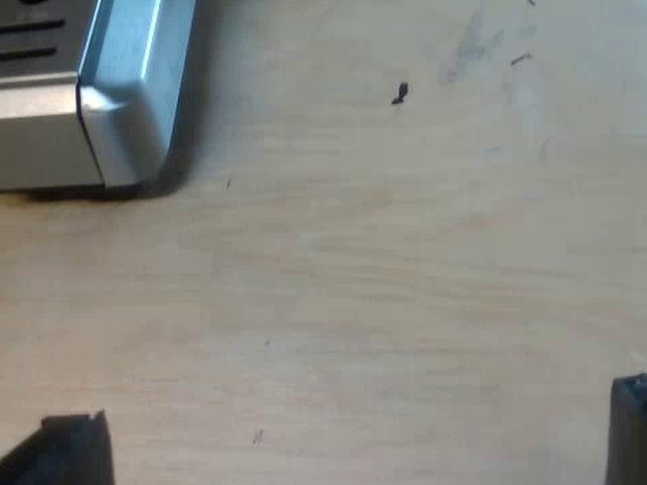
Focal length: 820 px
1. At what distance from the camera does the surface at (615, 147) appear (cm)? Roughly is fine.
I'd estimate 34 centimeters.
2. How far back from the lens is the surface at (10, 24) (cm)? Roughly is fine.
Maybe 36 centimeters.
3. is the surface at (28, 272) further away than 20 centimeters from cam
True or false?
true
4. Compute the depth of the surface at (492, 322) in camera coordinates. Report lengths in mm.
Roughly 307 millimeters.
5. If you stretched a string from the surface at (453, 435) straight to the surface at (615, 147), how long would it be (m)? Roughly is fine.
They're about 0.14 meters apart.
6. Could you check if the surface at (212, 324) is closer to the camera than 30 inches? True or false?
true
